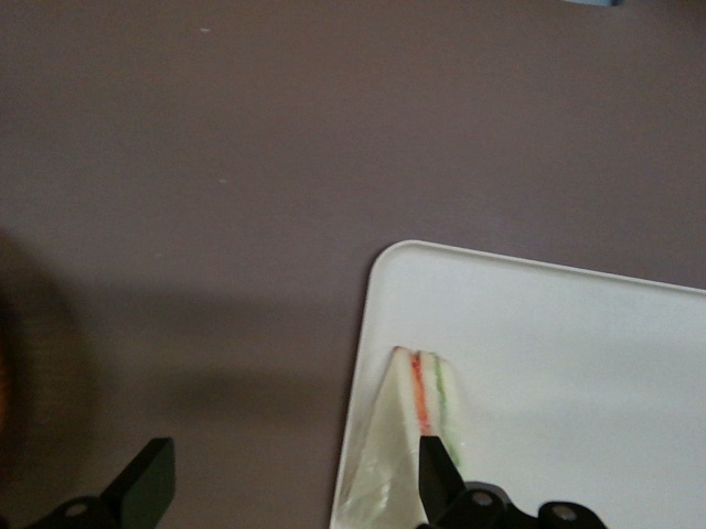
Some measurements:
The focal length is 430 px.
The estimated depth of point <256, 425> from the camera is 34 cm.
From the lens, point <598, 34> is about 38 cm away.
The z-distance from the camera to point <494, 433> is 36 cm.
The depth of point <156, 19> is 34 cm.
Point <344, 81> has a depth from the camera of 36 cm.
The distance between the lens and point <439, 298> is 36 cm.
